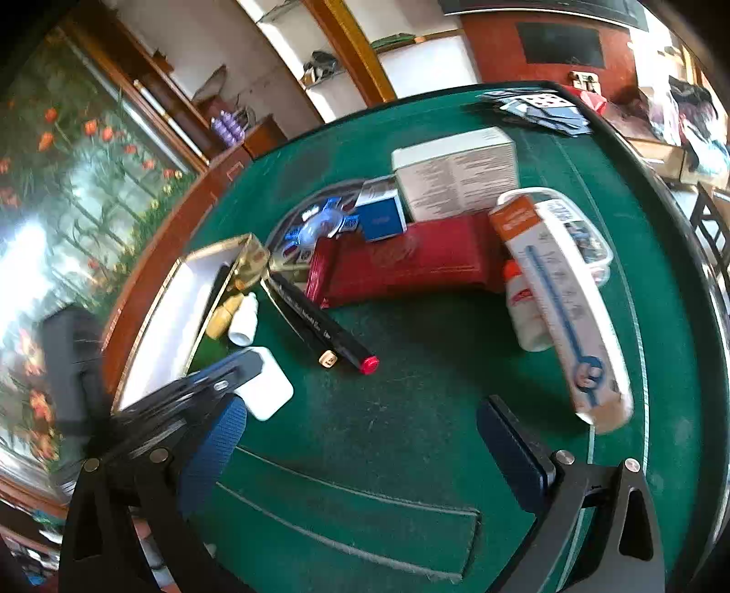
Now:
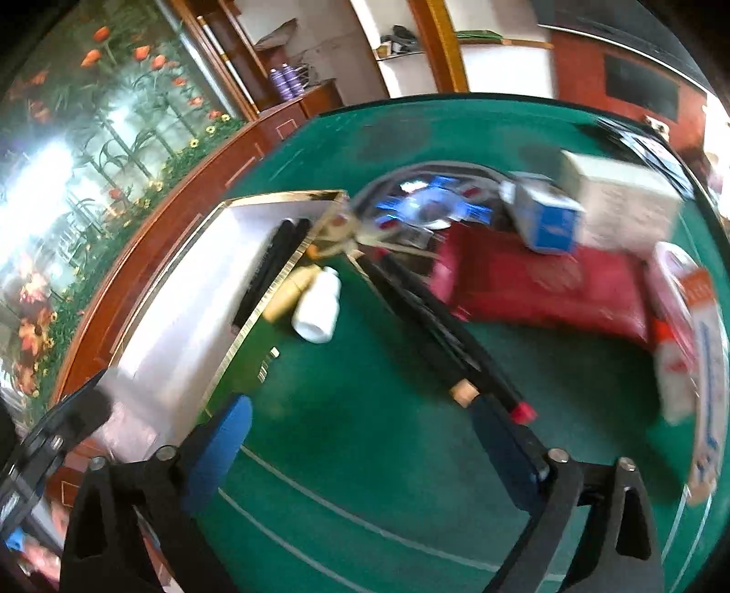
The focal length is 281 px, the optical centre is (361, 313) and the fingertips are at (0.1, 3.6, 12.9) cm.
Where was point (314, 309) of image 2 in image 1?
[238, 323]
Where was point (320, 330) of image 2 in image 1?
[246, 337]
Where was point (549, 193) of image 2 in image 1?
[374, 192]
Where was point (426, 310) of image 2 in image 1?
[297, 306]
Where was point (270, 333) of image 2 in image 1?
[218, 347]
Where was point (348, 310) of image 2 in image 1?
[263, 320]
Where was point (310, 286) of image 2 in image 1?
[237, 308]
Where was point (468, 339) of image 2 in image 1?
[326, 319]
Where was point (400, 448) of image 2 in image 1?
[295, 407]
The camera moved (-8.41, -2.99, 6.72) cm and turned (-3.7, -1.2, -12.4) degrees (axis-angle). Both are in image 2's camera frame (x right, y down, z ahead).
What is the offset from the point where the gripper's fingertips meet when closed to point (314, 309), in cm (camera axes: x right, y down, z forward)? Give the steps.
Same point in image 1: (238, 323)
Lens distortion: too large to triangulate
Depth by eye: about 20.5 cm
Right of the camera = (x - centre x) * depth / focal length = (314 - 361) * 20.5 / 281 = -3.4 cm
Down from the camera = (y - centre y) * depth / focal length = (309 - 313) * 20.5 / 281 = -0.3 cm
Offset = (right, down, depth) - fingertips = (-3.4, -0.3, 20.5) - (0.1, 3.6, 12.9) = (-3.5, -3.9, 7.6) cm
Is that point where the fingertips would close? no
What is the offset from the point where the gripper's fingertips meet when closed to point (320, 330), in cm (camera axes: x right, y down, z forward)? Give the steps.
Same point in image 1: (246, 337)
Lens distortion: too large to triangulate
Depth by eye: about 20.1 cm
Right of the camera = (x - centre x) * depth / focal length = (320 - 361) * 20.1 / 281 = -2.9 cm
Down from the camera = (y - centre y) * depth / focal length = (330 - 313) * 20.1 / 281 = 1.2 cm
Offset = (right, down, depth) - fingertips = (-2.9, 1.2, 20.1) - (0.1, 3.6, 12.9) = (-3.0, -2.4, 7.2) cm
Is that point where the fingertips would close? no
